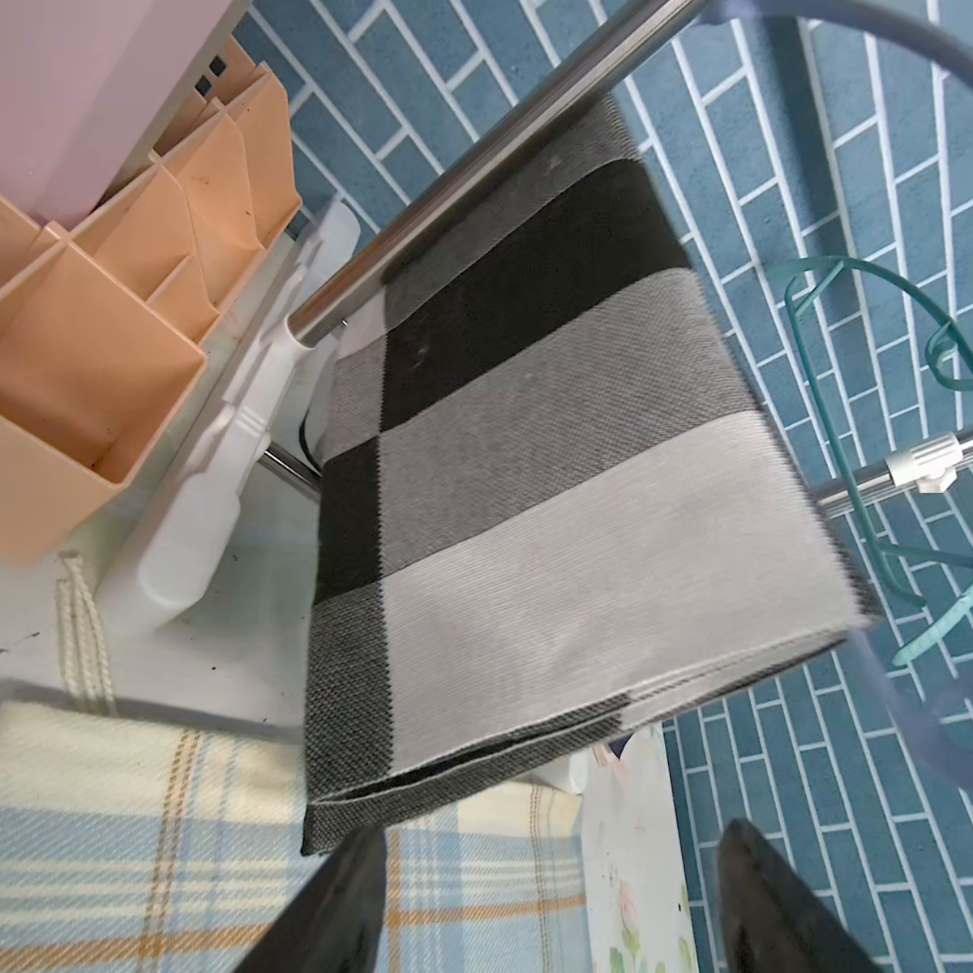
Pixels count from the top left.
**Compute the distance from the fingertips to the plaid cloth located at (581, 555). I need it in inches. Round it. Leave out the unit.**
4

